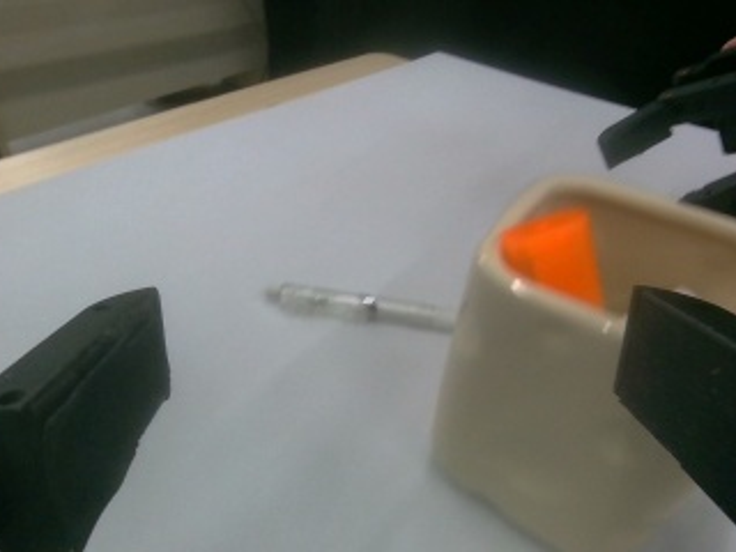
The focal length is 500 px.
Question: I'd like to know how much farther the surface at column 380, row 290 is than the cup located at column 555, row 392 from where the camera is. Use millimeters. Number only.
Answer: 151

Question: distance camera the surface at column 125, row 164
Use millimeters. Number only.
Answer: 382

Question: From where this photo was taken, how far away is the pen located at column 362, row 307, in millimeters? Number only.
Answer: 269

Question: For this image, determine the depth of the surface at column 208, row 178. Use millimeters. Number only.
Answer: 375

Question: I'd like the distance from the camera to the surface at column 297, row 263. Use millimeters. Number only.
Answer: 305

